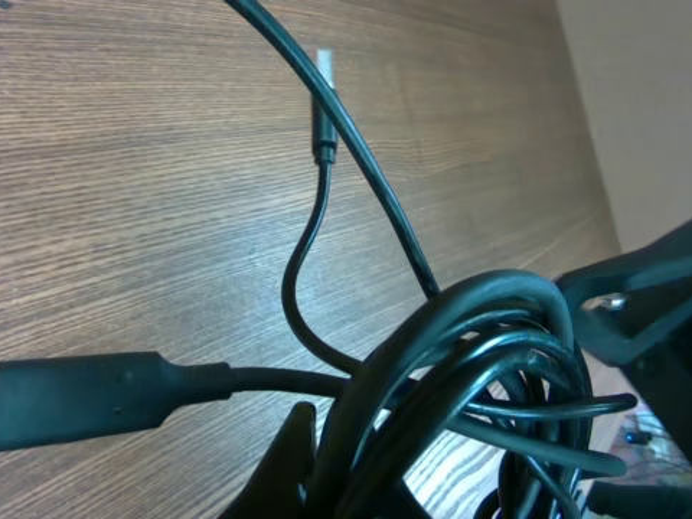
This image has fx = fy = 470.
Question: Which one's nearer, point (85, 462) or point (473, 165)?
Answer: Point (85, 462)

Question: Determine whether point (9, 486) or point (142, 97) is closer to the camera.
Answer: Point (9, 486)

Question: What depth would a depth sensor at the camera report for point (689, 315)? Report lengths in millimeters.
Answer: 161 millimeters

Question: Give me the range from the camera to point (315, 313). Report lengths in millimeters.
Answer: 299 millimeters

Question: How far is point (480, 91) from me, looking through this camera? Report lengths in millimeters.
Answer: 502 millimeters

